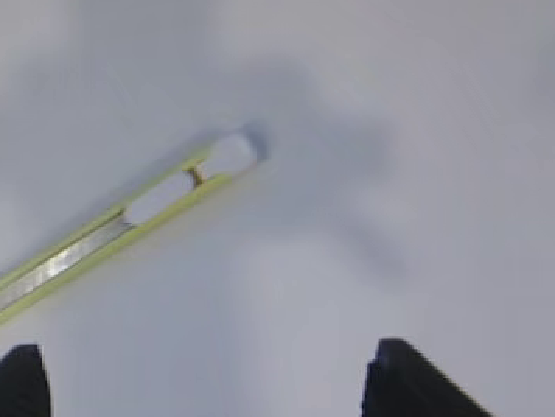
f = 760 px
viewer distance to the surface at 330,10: 0.282 m
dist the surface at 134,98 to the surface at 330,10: 0.079 m
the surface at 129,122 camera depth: 0.282 m
